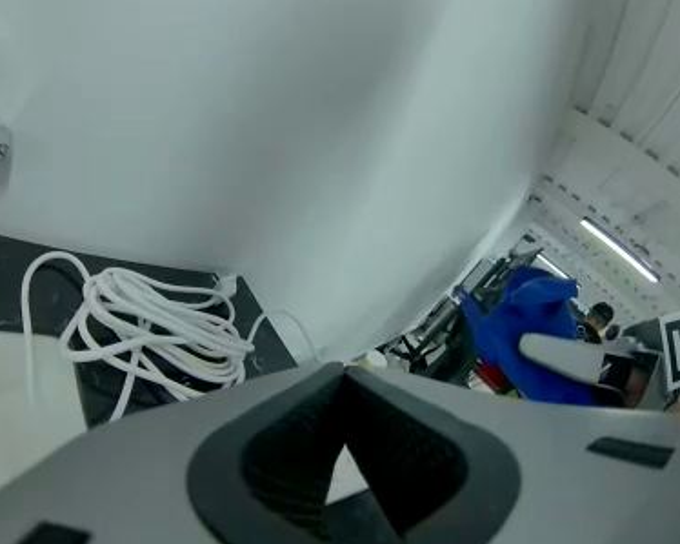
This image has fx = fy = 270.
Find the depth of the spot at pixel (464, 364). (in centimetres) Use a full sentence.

Along the camera's viewing axis, the spot at pixel (464, 364) is 210.3 cm out.

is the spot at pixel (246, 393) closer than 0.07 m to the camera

No.

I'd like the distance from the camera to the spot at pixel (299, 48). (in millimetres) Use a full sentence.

Seen from the camera, the spot at pixel (299, 48) lies at a depth of 406 mm.

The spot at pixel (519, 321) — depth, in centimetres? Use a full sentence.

In this image, the depth of the spot at pixel (519, 321) is roughly 23.3 cm.

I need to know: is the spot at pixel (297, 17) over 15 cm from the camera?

Yes.

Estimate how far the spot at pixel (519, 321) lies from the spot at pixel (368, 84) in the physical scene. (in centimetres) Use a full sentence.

The distance of the spot at pixel (368, 84) from the spot at pixel (519, 321) is about 60.8 cm.

